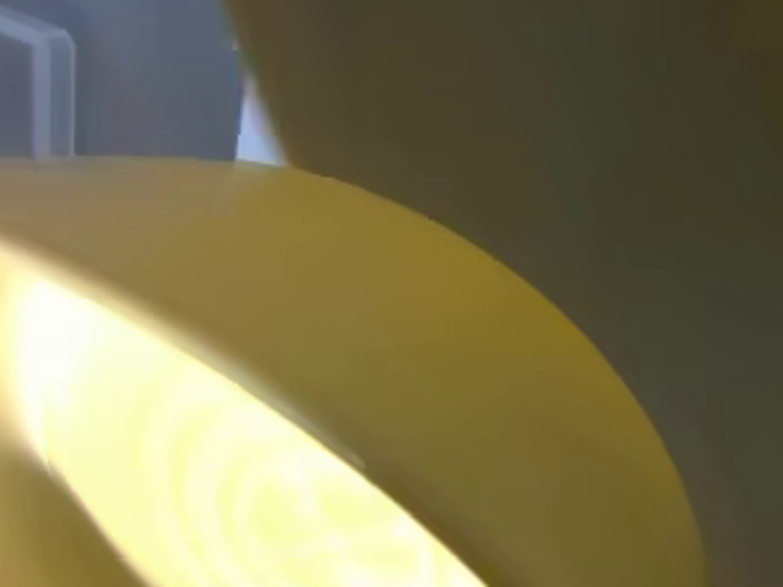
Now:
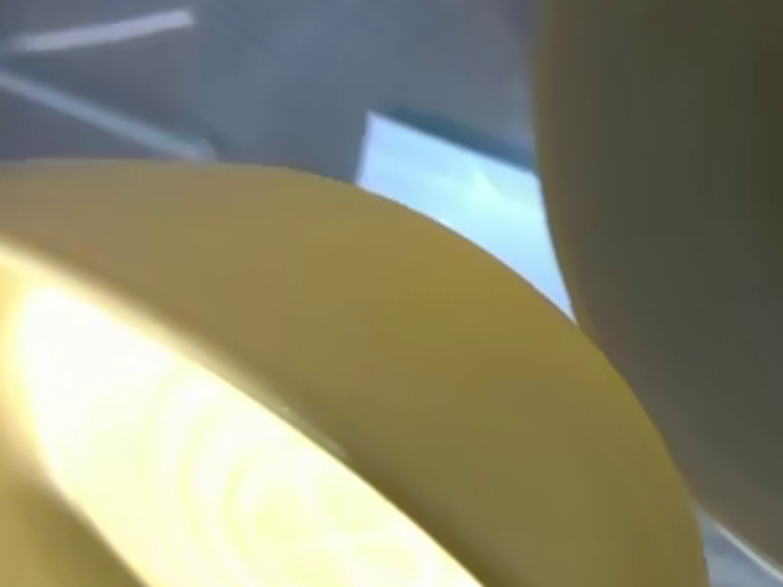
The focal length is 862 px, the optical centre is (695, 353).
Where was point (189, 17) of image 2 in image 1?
out of view
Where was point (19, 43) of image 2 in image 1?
out of view
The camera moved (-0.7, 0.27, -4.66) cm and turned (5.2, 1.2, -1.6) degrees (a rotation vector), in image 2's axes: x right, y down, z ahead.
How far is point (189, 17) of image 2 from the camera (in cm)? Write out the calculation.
In image 1: out of view, so can't triangulate
Depth: about 21.2 cm
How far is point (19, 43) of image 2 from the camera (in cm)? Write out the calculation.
In image 1: out of view, so can't triangulate
Depth: about 22.0 cm
